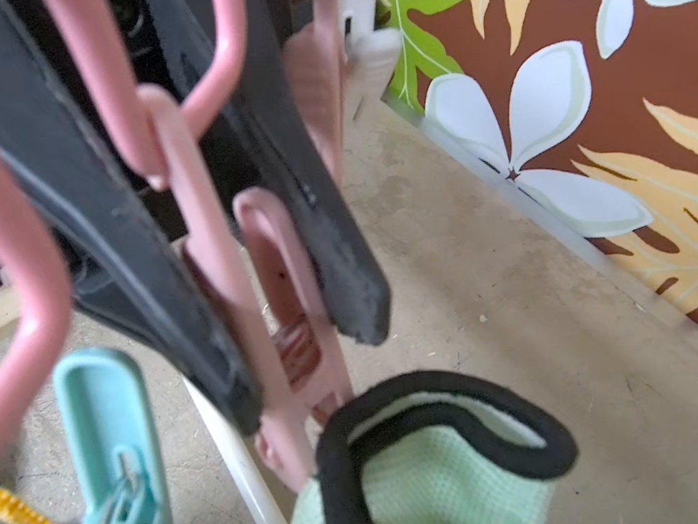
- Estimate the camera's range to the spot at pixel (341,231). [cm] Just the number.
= 7.2
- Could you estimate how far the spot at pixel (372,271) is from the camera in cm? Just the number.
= 7.1
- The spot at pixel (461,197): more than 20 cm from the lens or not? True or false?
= true
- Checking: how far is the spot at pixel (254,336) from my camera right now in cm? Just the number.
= 7.2
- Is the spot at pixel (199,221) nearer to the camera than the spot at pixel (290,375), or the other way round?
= spot at pixel (199,221)
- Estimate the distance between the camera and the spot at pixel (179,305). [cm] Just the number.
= 6.2
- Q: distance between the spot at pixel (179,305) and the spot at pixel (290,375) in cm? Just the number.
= 3.2
